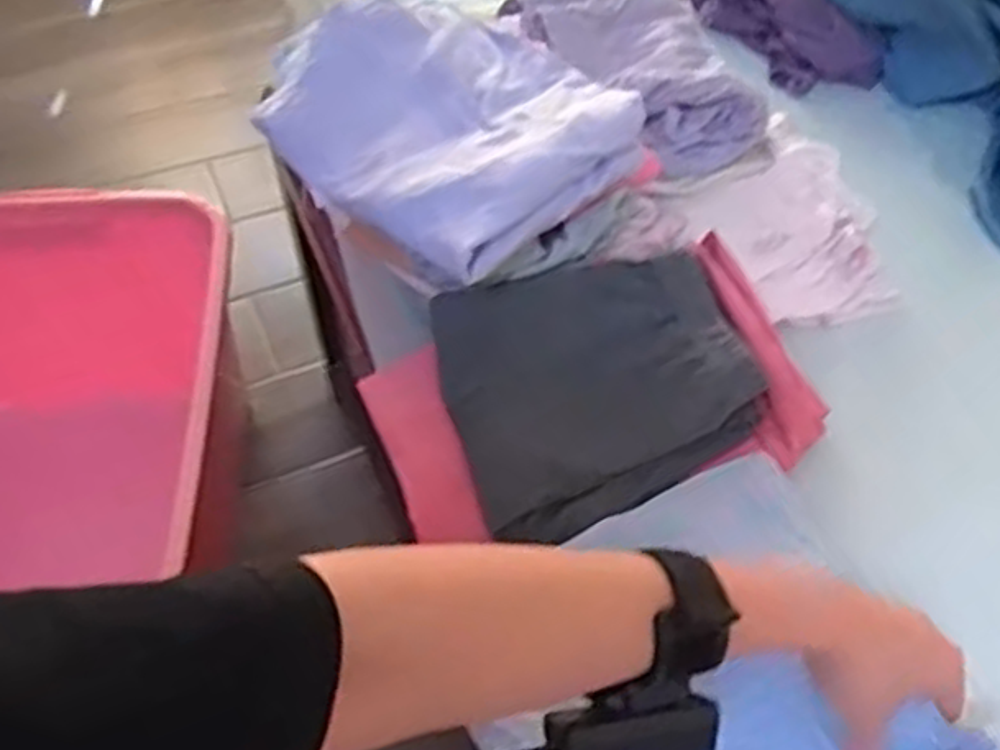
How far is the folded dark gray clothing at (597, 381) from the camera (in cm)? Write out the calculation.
Edge pixels: (458, 438), (743, 340)
Real size ≈ 17.8 cm
Size in pixels = √((743 - 458)² + (438 - 340)²) = 301 px
Focal length ≈ 1050 px
Depth = focal length · real size / size in pixels = 1050 · 17.8 / 301 = 62.1 cm
